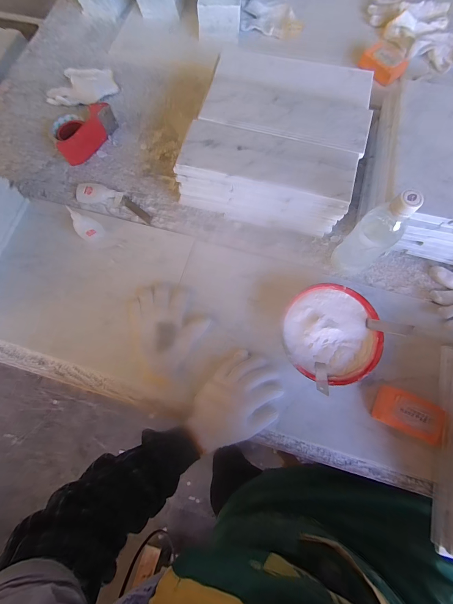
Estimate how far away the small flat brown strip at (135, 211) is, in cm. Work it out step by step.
Edge pixels: (122, 198), (151, 222)
True span: about 8.2 cm
Apparent span = sqrt((151 - 122)^2 + (222 - 198)^2) = 38 px
Focal length: about 270 px
Distance = focal length * true span / apparent span = 270 * 8.2 / 38 = 58.3 cm
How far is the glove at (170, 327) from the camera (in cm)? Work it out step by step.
Edge pixels: (190, 293), (139, 364)
True span: about 16.2 cm
Apparent span = sqrt((190 - 139)^2 + (364 - 293)^2) = 87 px
Distance = focal length * true span / apparent span = 270 * 16.2 / 87 = 50.3 cm
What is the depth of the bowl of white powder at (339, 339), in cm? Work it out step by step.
Edge pixels: (327, 283), (327, 394)
True span: about 19.5 cm
Apparent span = 394 - 283 = 111 px
Distance = focal length * true span / apparent span = 270 * 19.5 / 111 = 47.4 cm
